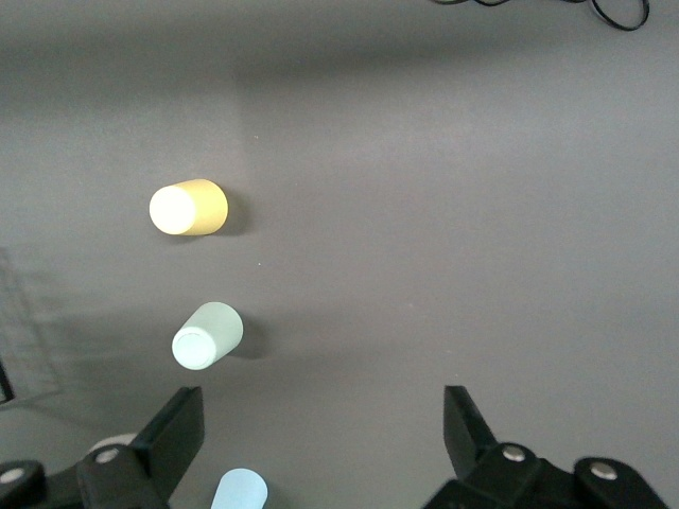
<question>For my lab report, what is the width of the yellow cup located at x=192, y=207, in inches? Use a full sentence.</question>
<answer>A gripper closing on the yellow cup located at x=192, y=207 needs an opening of about 2.7 inches.</answer>
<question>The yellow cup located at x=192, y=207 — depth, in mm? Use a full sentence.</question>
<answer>The camera sees the yellow cup located at x=192, y=207 at a depth of 479 millimetres.</answer>
